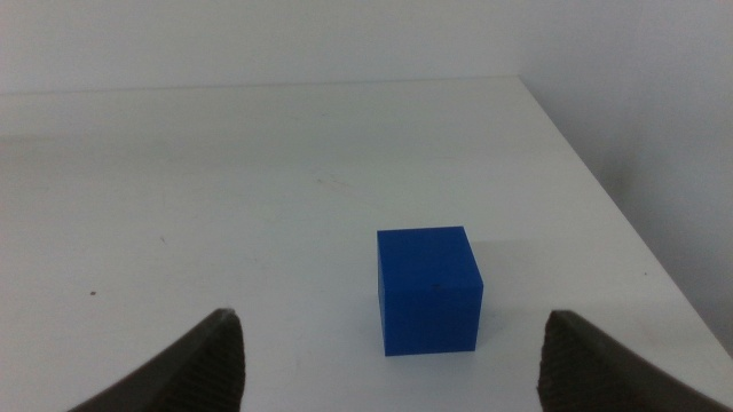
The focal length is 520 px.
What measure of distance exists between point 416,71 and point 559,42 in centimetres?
17.1

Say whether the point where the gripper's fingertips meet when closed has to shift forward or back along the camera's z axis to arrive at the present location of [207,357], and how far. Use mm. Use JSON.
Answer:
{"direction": "back", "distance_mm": 25}

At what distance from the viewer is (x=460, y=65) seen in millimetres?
626

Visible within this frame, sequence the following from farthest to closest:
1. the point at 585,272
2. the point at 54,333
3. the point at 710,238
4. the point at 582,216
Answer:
the point at 710,238 > the point at 582,216 > the point at 585,272 > the point at 54,333

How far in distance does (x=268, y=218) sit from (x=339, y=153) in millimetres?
114

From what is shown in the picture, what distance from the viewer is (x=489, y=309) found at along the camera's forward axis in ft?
1.030

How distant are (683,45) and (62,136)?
2.038 ft

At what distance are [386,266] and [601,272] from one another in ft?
0.522

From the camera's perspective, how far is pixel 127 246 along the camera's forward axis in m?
0.369

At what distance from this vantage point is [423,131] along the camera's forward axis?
51.8 cm

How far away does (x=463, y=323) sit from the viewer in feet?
0.902

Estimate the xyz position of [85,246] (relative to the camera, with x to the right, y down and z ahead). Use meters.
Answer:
(-0.200, 0.030, 0.370)

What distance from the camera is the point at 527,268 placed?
13.57 inches

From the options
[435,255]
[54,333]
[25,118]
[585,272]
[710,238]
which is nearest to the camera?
[435,255]

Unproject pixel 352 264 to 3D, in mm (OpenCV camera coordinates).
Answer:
(-10, 41, 350)

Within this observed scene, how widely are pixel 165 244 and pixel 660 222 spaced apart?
508mm

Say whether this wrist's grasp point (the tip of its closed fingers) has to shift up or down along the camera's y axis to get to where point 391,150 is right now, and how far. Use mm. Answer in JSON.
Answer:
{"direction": "up", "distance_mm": 83}

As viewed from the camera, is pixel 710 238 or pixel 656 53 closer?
pixel 710 238

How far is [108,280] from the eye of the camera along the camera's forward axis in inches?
13.34

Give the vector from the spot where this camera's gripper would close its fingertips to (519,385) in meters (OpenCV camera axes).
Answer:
(0.073, 0.062, 0.152)

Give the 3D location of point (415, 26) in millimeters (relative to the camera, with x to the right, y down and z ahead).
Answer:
(56, -206, 601)

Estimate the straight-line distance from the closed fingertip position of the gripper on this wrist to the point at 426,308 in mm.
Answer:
152

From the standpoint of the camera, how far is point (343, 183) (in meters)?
0.438

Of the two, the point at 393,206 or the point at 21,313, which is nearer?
the point at 21,313

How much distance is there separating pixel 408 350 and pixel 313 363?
5.3 cm

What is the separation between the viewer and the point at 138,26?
23.28 inches
